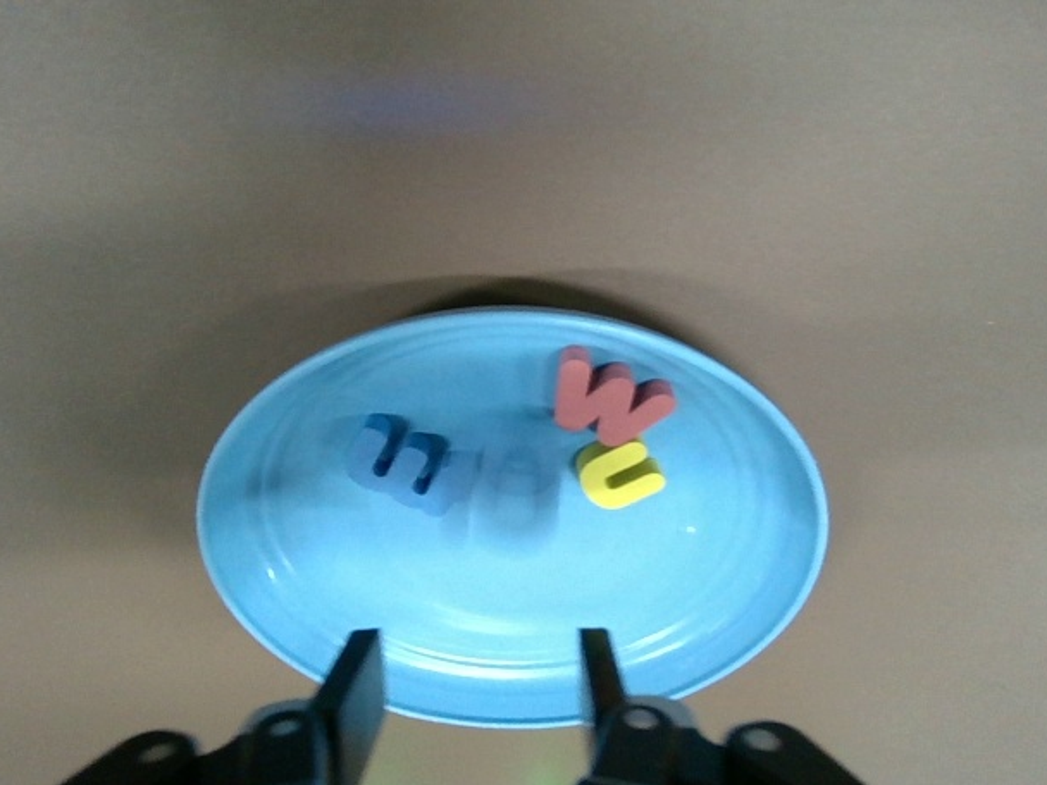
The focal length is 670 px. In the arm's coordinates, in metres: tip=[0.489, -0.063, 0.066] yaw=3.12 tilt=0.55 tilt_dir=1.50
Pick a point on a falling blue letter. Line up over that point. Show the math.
Falling blue letter: pixel (503, 500)
Going straight down, the gripper lands at: (493, 474)
Gap right in the picture ≈ 0.003 m
Gap up in the picture ≈ -0.012 m
Picture right, in the arm's axes = (cos(yaw), sin(yaw)) = (cos(3.12), sin(3.12)) = (-1.000, 0.022)
Picture up, in the arm's axes = (-sin(yaw), cos(yaw)) = (-0.022, -1.000)
Move = gap right · picture right + gap up · picture up = 0.003 · (-1.000, 0.022) + (-0.012) · (-0.022, -1.000) = (-0.003, 0.012) m
New position = tip + move = (0.489, -0.063) + (-0.003, 0.012) = (0.486, -0.051) m
Length of the move = √((-0.003)² + 0.012²) = 0.012 m
Lined up before moving (within 0.02 m)? 0.012 < 0.02, so yes
